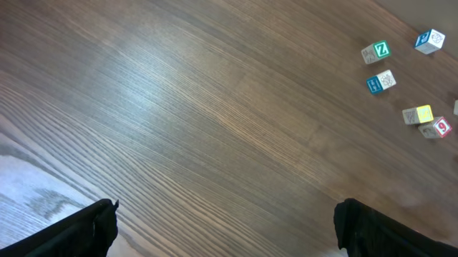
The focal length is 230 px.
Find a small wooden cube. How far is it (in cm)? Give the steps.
Location: (434, 129)
Opposite edges: (431, 121), (439, 137)
Apparent span = √((439 − 431)² + (137 − 121)²) = 18 px
Physical span ≈ 3.4 cm
Depth = focal length × physical span / apparent span = 230 × 3.4 / 18 = 43.4 cm
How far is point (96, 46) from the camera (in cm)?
38.7
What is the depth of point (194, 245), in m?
0.375
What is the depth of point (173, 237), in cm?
37.2
